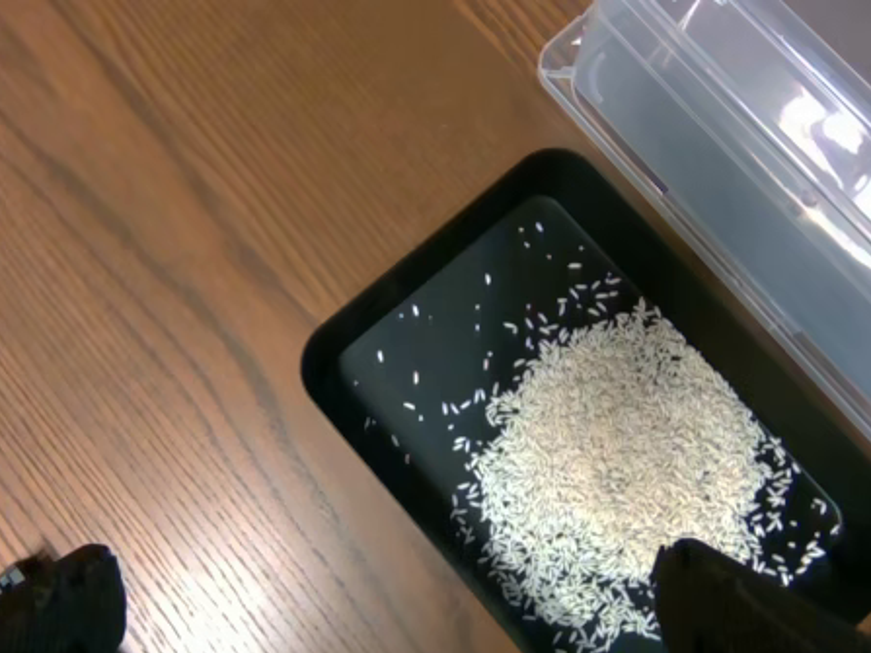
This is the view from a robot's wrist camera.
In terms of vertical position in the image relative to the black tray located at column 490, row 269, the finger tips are further down.
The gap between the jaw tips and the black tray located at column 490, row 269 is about 279 millimetres.
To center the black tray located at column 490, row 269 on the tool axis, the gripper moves 59 millimetres right and 43 millimetres down.
